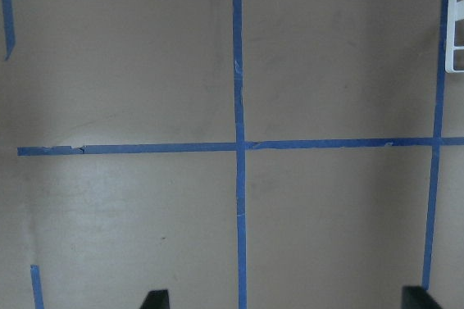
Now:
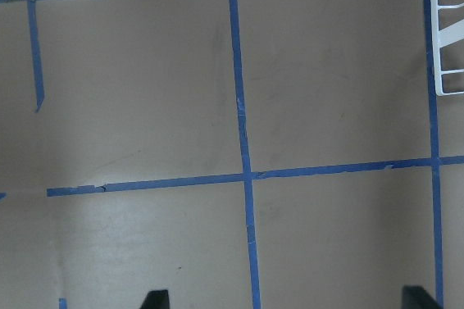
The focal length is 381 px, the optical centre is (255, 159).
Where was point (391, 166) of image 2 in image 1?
[391, 144]
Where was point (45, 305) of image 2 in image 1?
[15, 271]
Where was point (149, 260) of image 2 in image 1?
[130, 229]
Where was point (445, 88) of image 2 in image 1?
[456, 65]
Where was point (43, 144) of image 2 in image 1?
[13, 97]
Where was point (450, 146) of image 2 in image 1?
[453, 126]
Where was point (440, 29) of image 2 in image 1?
[458, 0]
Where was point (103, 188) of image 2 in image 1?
[82, 149]
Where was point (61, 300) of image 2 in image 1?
[33, 267]
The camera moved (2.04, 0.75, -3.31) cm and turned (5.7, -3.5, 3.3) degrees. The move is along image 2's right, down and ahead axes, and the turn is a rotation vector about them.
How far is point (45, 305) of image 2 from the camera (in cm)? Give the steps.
Same point in image 1: (15, 271)
Lens distortion: small
Corrected for the turn = (15, 271) rotated by (-5.7, 3.5, -3.3) degrees = (46, 322)
Disparity in y = 322 - 305 = 17 px
Pixels from centre = 322 - 159 = 163 px
Depth = (focal length * move down - pixels from centre * move ahead) / disparity = (381 * 0.75 - 163 * (-3.31)) / 17 = (285.75 - (-539.53)) / 17 = 825.28 / 17 = 48.5 cm
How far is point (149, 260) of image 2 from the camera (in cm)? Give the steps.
Same point in image 1: (130, 229)
Lens distortion: small
Corrected for the turn = (130, 229) rotated by (-5.7, 3.5, -3.3) degrees = (158, 274)
Disparity in y = 274 - 260 = 14 px
Pixels from centre = 274 - 159 = 115 px
Depth = (focal length * move down - pixels from centre * move ahead) / disparity = (381 * 0.75 - 115 * (-3.31)) / 14 = (285.75 - (-380.65)) / 14 = 666.4 / 14 = 47.6 cm
